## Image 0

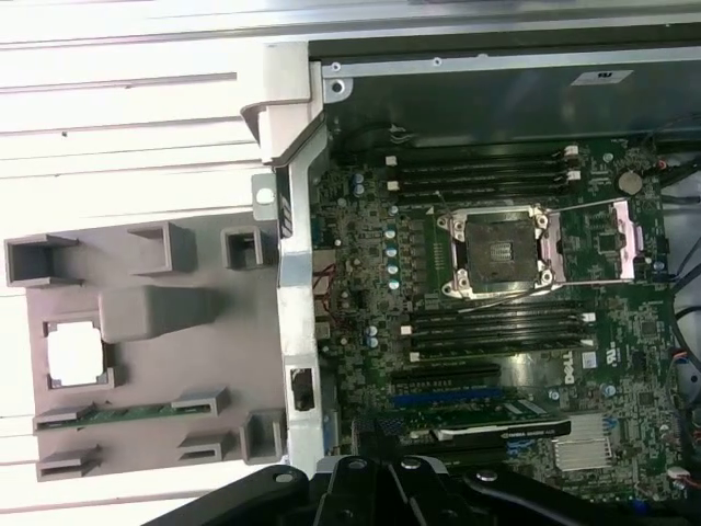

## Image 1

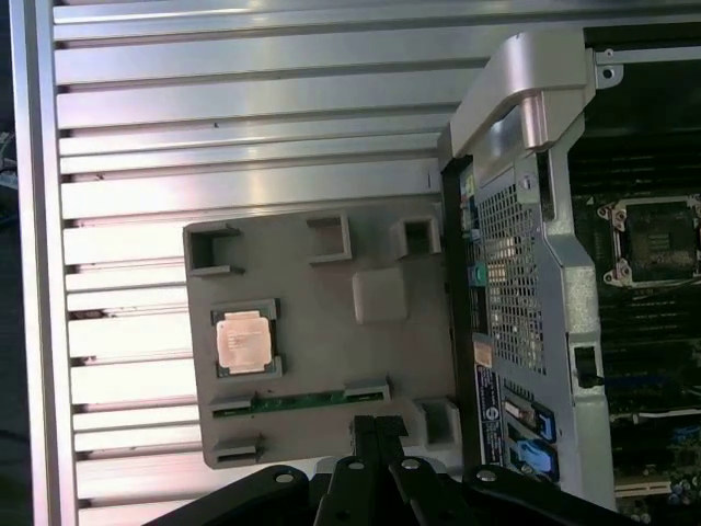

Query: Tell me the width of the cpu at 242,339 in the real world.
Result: 4.3 centimetres
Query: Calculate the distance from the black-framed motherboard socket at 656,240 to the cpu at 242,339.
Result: 35.5 centimetres
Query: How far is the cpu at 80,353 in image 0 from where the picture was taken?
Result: 34.9 centimetres
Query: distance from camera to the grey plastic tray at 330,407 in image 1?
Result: 36.5 centimetres
